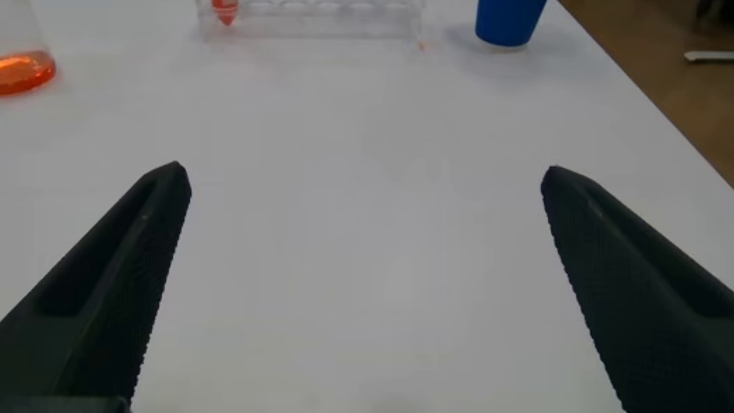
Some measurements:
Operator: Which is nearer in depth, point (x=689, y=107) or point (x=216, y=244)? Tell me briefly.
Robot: Point (x=216, y=244), by the look of it.
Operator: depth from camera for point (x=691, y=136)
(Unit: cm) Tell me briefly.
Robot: About 170.2 cm from the camera.
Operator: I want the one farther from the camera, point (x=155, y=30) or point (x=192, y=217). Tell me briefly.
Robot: Point (x=155, y=30) sits farther back.
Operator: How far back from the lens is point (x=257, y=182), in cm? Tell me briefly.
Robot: 33.1 cm.
